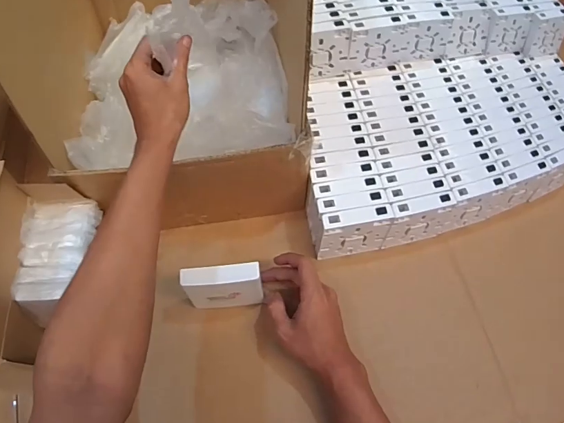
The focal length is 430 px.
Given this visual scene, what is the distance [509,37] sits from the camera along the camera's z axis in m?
0.610

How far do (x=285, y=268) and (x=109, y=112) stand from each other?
11.40 inches

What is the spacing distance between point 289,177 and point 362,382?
25.4 centimetres

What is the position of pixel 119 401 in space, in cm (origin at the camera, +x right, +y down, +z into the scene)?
(-11.7, 15.4, 29.0)

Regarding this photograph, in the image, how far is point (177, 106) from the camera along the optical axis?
41.2 centimetres

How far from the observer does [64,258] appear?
1.453 ft

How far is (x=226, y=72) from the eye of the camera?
1.903 feet

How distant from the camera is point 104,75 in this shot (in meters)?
0.509

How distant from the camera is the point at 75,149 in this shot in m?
0.458

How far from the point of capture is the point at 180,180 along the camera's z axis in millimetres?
495

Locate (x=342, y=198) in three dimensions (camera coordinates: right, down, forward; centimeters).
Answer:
(7.2, -1.4, 50.4)

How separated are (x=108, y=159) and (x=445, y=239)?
18.30 inches

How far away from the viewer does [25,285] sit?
1.374ft

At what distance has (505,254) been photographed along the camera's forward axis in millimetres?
543

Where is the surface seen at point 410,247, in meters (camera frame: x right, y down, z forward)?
(0.177, 0.055, 0.568)
